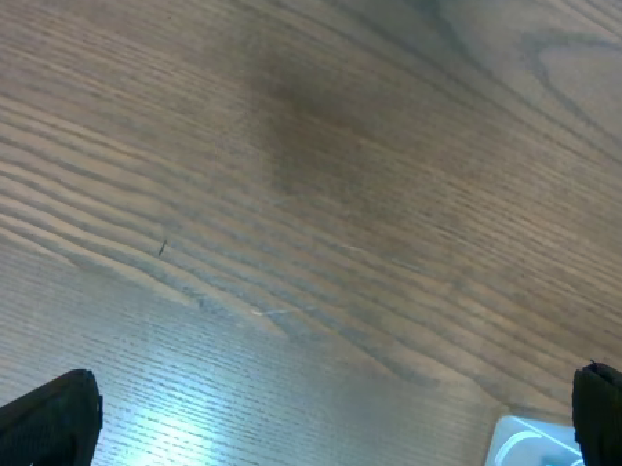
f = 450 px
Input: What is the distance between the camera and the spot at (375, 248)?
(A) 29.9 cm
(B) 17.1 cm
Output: A
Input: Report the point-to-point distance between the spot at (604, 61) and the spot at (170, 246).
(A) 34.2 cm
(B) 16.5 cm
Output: A
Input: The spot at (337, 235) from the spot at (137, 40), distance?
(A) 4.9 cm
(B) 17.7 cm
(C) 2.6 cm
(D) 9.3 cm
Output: B
